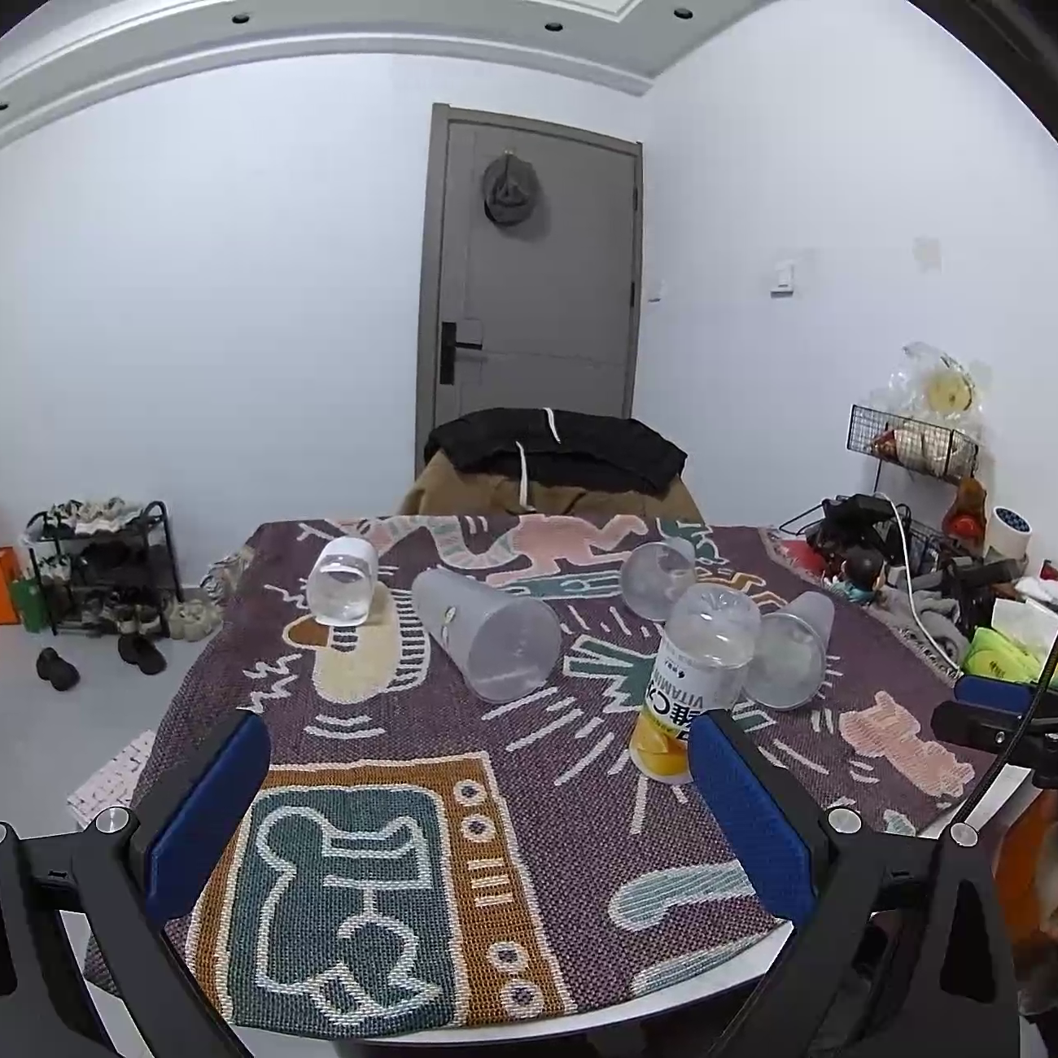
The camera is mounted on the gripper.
Operator: So how long's the dark jacket near (553,456)? I need it in centimetres. Round it. Reply in plain English.
Robot: The longest measurement of the dark jacket near (553,456) is around 47 cm.
Operator: Which of these is closer to the viewer: the dark jacket near (553,456) or the large cup near (484,631)? Reply in plain English.
Robot: Weighing the dark jacket near (553,456) against the large cup near (484,631) for camera distance, the nearer is the large cup.
Operator: what's the real distance the dark jacket near (553,456) to the bottle near (698,679)
I need it in centimetres. Round it. Reply in plain English.
Robot: The straight-line distance between the dark jacket near (553,456) and the bottle near (698,679) is 70 cm.
